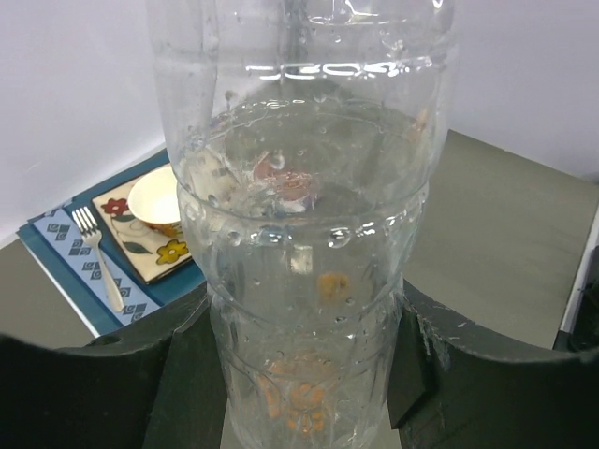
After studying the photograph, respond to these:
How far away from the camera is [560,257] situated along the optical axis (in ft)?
1.78

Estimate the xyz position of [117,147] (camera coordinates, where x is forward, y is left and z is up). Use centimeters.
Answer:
(66.1, 34.0, 14.2)

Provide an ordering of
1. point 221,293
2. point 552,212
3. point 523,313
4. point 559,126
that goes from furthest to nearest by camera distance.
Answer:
point 559,126 → point 552,212 → point 523,313 → point 221,293

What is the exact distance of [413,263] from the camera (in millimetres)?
535

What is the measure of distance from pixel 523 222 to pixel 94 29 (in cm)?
73.6

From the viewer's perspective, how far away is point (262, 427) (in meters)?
0.12

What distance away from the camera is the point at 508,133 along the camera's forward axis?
72.4 centimetres

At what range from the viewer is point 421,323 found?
90 mm

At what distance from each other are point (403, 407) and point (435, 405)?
0.071 feet

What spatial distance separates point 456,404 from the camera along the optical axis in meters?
0.07

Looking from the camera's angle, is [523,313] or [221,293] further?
[523,313]

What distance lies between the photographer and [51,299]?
489 millimetres

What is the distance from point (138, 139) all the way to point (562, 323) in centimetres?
74.7

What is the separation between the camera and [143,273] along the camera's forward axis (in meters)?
0.49

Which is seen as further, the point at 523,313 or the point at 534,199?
the point at 534,199

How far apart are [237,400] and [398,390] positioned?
0.172 ft

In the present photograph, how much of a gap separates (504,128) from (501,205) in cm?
20.4

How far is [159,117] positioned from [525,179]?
69.6cm

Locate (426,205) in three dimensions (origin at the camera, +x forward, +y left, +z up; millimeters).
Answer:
(611, -204, 33)

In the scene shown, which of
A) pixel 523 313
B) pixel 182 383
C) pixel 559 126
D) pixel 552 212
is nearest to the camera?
pixel 182 383

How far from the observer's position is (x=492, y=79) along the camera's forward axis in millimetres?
683

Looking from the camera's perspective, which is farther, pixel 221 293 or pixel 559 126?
pixel 559 126

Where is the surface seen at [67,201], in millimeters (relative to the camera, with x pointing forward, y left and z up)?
(606, 396, 39)
